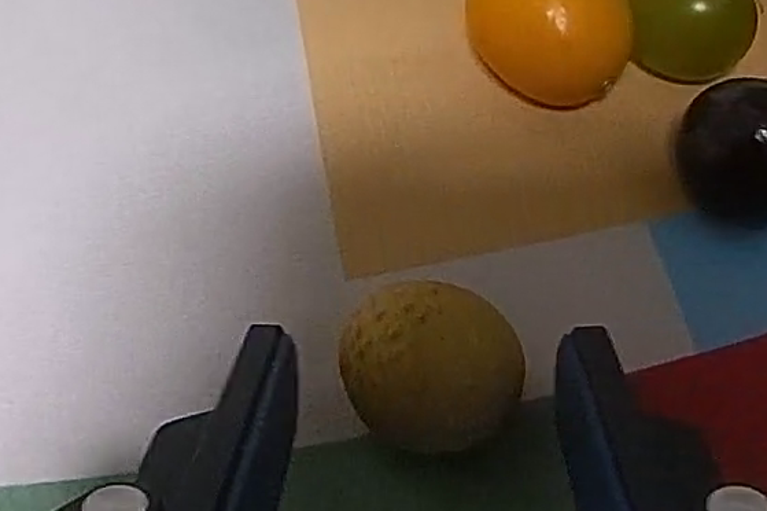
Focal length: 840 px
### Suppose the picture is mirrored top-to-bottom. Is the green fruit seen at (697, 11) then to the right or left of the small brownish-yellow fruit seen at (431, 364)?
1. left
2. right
2

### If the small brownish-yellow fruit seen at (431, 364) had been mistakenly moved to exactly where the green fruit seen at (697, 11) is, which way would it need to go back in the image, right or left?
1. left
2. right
1

